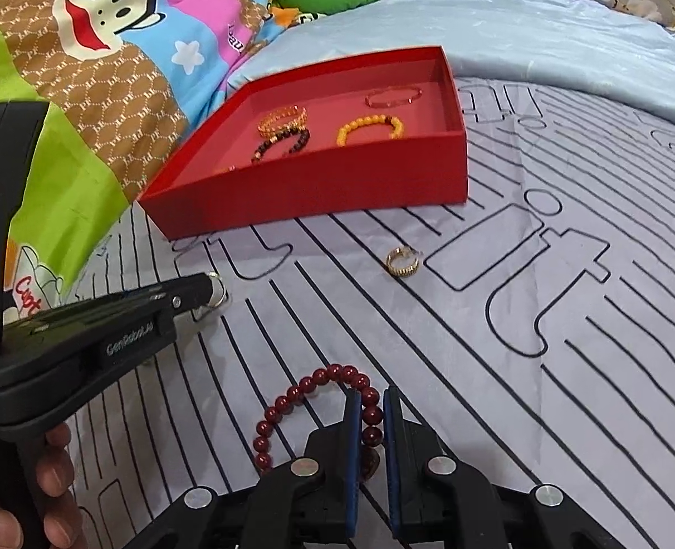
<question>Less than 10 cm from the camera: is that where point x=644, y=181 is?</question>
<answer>no</answer>
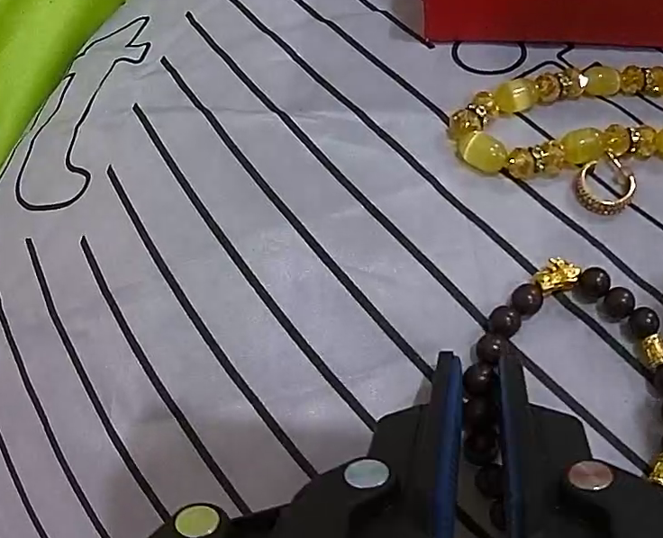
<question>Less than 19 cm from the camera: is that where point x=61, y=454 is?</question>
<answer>yes</answer>
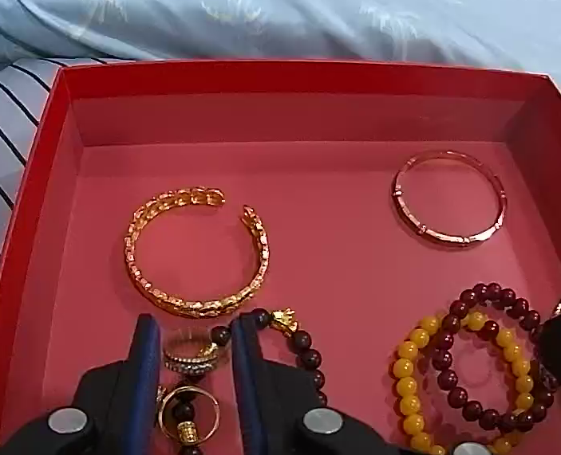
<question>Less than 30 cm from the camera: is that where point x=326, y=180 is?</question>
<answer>yes</answer>
